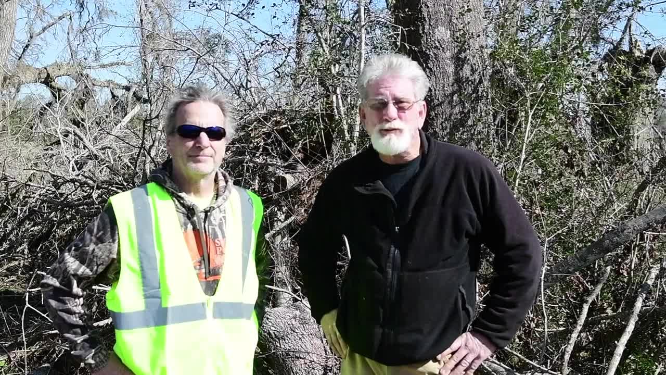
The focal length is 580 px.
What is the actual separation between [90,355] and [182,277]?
47cm

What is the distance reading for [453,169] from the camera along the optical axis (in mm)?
2418

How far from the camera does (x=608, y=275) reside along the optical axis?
4.44 metres

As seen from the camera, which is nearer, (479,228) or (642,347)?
(479,228)

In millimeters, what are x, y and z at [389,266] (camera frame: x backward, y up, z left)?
(-2418, -330, -237)

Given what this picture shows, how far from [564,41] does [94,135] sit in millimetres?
4371

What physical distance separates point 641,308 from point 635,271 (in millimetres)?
376

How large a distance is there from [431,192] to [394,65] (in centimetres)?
58

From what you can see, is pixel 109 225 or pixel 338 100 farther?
pixel 338 100

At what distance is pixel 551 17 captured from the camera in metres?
5.18

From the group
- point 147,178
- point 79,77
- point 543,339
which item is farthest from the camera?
point 79,77

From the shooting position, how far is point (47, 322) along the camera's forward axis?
4.79 meters

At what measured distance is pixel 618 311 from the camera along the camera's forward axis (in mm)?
4445

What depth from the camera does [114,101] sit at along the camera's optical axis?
720cm

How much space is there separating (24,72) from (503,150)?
1070cm

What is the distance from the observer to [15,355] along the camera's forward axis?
481cm

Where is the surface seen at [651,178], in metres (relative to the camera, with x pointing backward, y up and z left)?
(-4.71, 0.07, -2.60)

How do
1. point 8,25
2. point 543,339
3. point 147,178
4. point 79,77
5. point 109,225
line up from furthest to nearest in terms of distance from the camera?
1. point 8,25
2. point 79,77
3. point 147,178
4. point 543,339
5. point 109,225

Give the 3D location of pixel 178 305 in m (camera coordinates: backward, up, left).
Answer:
(-2.32, -0.48, 0.62)

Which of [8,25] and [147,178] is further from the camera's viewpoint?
[8,25]

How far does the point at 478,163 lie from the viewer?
2.41 meters

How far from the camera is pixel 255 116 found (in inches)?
196

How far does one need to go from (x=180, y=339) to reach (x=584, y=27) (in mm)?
4518
